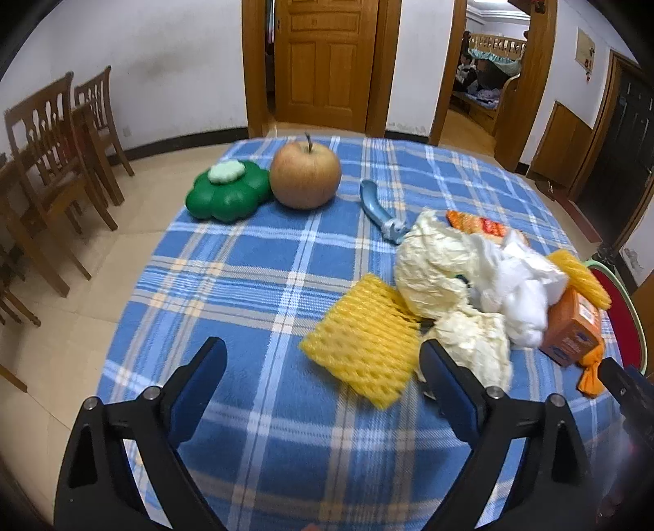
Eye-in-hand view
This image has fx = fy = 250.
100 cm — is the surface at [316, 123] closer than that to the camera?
no
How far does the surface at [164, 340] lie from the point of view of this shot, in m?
0.145 m
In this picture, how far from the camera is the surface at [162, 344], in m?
0.143 m
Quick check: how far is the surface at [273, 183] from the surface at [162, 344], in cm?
16.2 cm
